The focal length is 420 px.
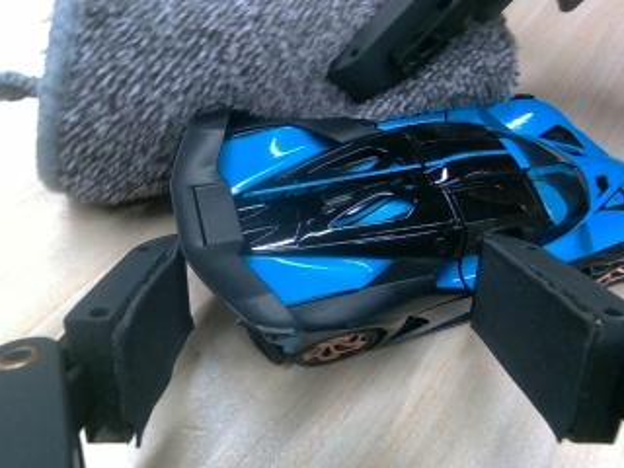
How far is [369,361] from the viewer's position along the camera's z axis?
115mm

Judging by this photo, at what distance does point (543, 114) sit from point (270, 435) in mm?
126

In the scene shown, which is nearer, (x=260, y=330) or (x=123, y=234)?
(x=260, y=330)

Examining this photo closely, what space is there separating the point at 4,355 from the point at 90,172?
7.0 centimetres

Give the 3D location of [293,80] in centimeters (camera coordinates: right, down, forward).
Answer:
(-0.6, -4.5, 12.4)

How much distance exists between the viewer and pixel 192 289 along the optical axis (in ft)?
0.361

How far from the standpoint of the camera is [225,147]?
0.329 ft

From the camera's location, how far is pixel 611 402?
0.064m

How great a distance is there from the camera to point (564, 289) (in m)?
0.070

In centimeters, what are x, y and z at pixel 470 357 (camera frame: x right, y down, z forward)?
(4.4, 3.5, 12.1)

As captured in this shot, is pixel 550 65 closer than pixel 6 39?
No

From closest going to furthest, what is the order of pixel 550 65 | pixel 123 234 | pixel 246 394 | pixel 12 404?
pixel 12 404
pixel 246 394
pixel 123 234
pixel 550 65

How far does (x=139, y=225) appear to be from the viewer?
0.420 feet

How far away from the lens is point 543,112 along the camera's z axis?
0.139m

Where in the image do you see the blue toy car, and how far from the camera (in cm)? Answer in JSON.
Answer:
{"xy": [422, 207], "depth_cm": 9.6}

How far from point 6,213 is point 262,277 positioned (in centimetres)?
9.3

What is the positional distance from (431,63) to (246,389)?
0.111 meters

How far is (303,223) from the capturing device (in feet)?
0.299
